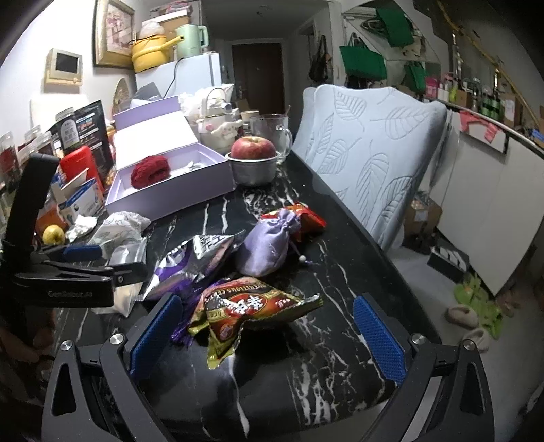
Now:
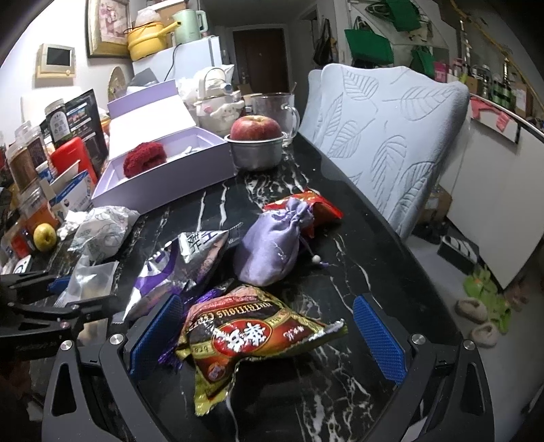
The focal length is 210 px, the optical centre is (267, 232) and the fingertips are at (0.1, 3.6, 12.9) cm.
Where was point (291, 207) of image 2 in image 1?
[282, 216]
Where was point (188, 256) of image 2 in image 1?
[200, 253]
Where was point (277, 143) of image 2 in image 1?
[272, 162]
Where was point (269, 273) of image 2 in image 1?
[264, 266]
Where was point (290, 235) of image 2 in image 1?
[281, 237]
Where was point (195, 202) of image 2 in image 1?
[199, 212]
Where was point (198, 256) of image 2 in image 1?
[208, 254]
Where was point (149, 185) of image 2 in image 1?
[157, 196]
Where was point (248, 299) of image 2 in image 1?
[249, 283]
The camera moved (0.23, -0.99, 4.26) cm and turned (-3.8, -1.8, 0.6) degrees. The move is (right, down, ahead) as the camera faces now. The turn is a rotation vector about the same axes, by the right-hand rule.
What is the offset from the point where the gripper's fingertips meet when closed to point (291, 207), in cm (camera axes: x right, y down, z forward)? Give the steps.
In image 1: (282, 216)
Lens distortion: small
Corrected for the turn = (282, 216) rotated by (3.8, 1.8, -0.6) degrees = (289, 202)
Shift in y = 202 - 207 = -5 px, too small to triangulate
Estimated depth: about 16.1 cm
Right of the camera = (x - centre x) * depth / focal length = (291 - 267) * 16.1 / 210 = 1.8 cm
Down from the camera = (y - centre y) * depth / focal length = (207 - 232) * 16.1 / 210 = -1.9 cm
Offset = (right, down, depth) - fingertips = (1.8, -1.9, 16.1) - (0.1, 3.6, 12.9) = (1.7, -5.5, 3.2) cm
Would the fingertips close on that exact spot? no
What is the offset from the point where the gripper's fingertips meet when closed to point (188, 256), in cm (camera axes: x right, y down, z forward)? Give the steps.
In image 1: (200, 253)
Lens distortion: small
Corrected for the turn = (200, 253) rotated by (3.8, 1.8, -0.6) degrees = (208, 240)
Shift in x = 208 - 188 = 20 px
Pixels from centre = 208 - 267 = -59 px
Depth = (focal length * move right - pixels from centre * move ahead) / shift = (210 * 0.23 - (-59) * 4.26) / 20 = (48.3 - (-251.34)) / 20 = 299.64 / 20 = 15.0 cm
Right of the camera: about -5.9 cm
Down from the camera: about 1.8 cm
Offset = (right, down, depth) - fingertips = (-5.9, 1.8, 15.0) - (0.1, 3.6, 12.9) = (-6.0, -1.8, 2.1) cm
Would the fingertips close on that exact spot? no
